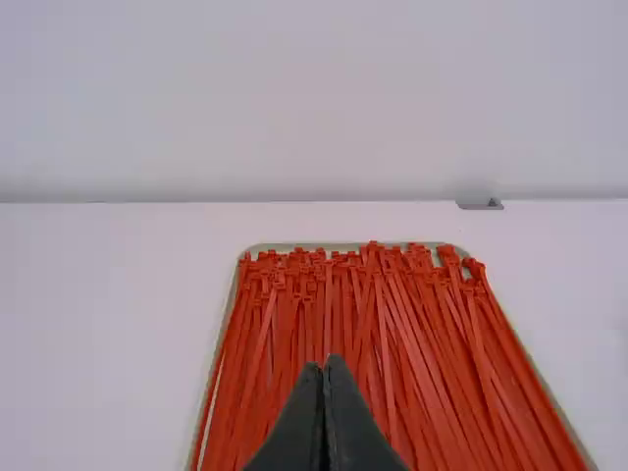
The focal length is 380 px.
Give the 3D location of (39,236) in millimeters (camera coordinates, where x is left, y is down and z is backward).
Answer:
(351, -3, -470)

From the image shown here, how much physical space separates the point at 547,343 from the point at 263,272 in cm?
27.4

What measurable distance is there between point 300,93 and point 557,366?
16.71 inches

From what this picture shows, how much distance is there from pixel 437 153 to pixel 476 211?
10.2cm

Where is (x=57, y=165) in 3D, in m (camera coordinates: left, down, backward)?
(0.380, -0.106, -0.544)

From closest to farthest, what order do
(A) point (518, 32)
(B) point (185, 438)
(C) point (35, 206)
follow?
(B) point (185, 438) < (A) point (518, 32) < (C) point (35, 206)

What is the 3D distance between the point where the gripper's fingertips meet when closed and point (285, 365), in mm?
220

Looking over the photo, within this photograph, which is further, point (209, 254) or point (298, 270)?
point (209, 254)

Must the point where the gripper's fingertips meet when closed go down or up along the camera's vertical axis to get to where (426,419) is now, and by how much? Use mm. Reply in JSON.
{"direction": "down", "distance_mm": 92}

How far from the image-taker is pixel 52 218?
0.51 metres

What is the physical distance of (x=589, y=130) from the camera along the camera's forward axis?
54.9 centimetres

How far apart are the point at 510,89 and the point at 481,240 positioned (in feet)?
0.71

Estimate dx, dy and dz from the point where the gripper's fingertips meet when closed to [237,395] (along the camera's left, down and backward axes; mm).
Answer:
(64, 83, -191)

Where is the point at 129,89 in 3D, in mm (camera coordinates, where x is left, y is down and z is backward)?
(254, -196, -498)

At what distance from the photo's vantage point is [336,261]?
1.367 feet

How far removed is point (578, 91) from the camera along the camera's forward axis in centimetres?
52.0

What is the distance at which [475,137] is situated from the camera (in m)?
0.55

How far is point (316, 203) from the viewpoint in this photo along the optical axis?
1.829 feet

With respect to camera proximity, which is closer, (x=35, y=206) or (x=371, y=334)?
(x=371, y=334)

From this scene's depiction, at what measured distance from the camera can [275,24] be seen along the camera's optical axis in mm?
468

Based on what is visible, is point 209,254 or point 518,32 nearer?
point 209,254

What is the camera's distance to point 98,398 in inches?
11.24

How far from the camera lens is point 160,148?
0.54 m

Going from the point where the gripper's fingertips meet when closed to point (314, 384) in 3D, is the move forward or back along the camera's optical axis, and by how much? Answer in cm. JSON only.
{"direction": "back", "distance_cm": 1.8}

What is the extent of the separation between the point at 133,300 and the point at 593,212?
60.8 centimetres

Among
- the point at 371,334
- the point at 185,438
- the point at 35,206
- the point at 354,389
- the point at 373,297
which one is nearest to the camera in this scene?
the point at 354,389

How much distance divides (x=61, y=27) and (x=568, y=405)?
652 millimetres
